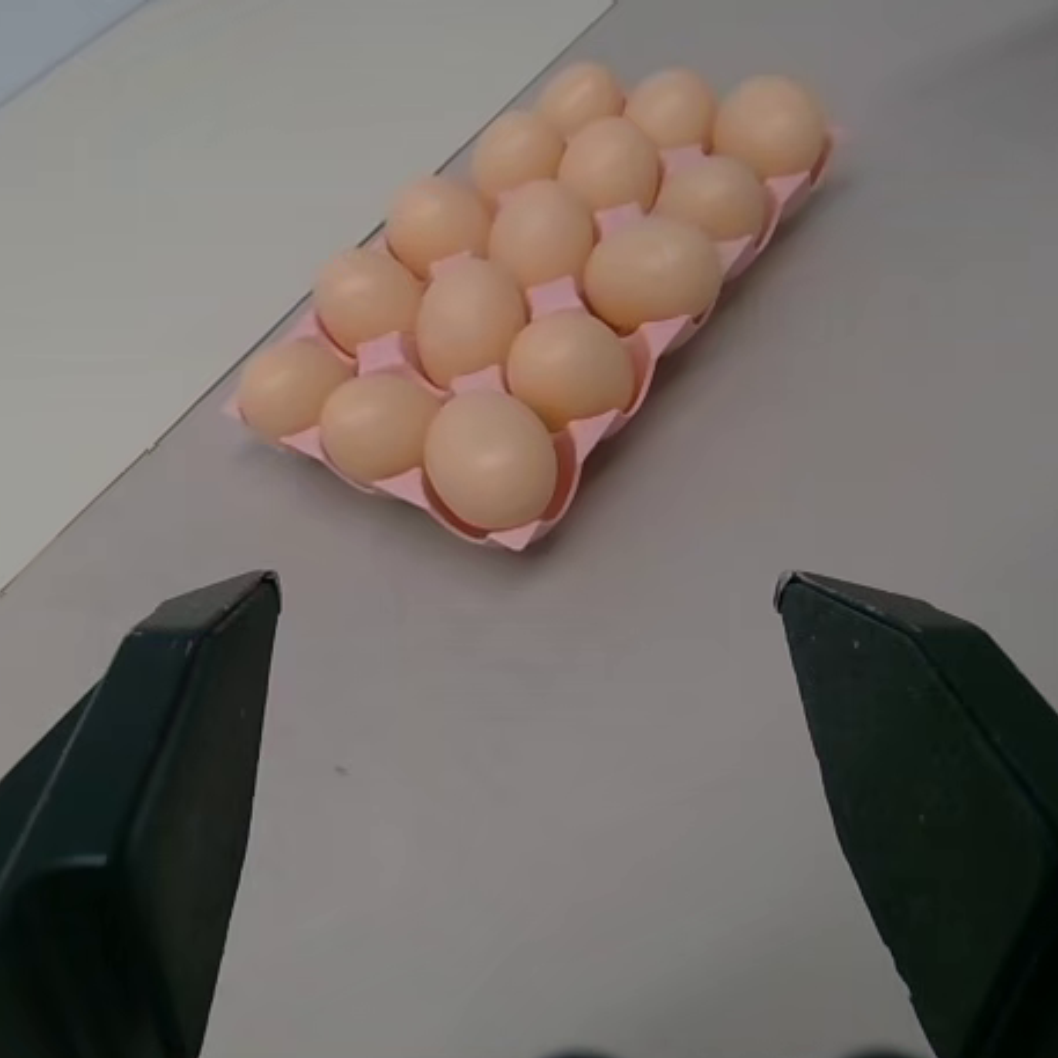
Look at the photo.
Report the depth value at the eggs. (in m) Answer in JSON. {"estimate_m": 0.278}
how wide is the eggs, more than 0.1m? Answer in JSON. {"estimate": false}
